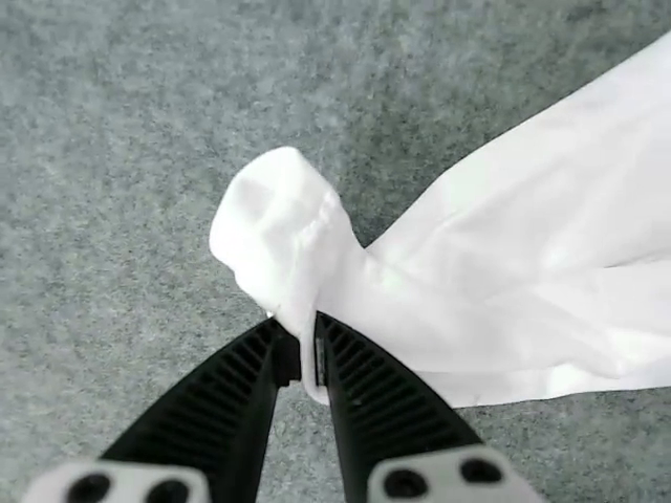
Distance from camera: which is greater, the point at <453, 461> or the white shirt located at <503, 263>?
The white shirt located at <503, 263>, by depth.
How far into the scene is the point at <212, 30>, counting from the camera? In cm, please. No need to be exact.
It's roughly 15cm from the lens.
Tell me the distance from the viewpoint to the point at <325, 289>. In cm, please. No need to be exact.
Roughly 15cm from the viewpoint.
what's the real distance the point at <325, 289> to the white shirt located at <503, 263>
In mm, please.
Just about 61mm.
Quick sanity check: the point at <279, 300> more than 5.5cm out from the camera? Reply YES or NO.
YES
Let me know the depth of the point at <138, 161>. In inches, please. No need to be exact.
Somewhere near 6in.
